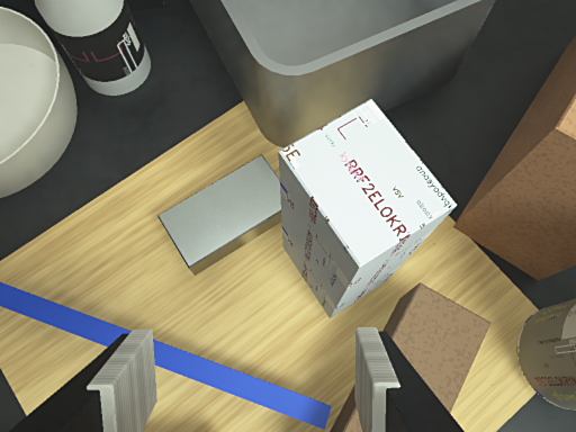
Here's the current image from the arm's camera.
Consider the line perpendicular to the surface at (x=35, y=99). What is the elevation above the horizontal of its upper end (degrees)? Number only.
90

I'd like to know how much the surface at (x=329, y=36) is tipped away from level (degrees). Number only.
0

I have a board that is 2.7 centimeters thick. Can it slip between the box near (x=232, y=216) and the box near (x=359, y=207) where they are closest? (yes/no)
No.

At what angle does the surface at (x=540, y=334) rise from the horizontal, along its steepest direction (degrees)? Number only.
90

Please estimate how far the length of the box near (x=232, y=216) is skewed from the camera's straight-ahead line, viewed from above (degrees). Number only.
57

